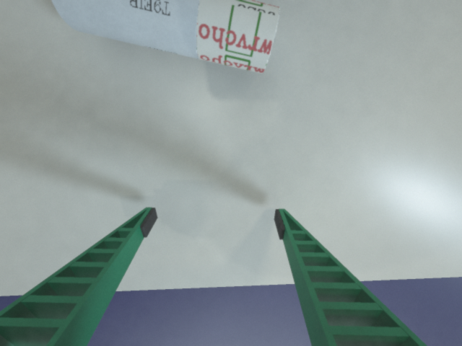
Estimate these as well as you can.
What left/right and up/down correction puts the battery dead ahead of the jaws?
Left 0.2 in / up 3.0 in

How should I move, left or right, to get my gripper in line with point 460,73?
Right

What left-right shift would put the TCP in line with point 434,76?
Right 3.5 in

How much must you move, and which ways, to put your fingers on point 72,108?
Left 2.5 in / up 2.0 in / forward 0.4 in

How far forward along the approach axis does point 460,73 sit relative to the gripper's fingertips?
0.3 in

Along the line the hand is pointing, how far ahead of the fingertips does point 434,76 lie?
0.3 in

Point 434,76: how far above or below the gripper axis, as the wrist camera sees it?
Up 2.5 in

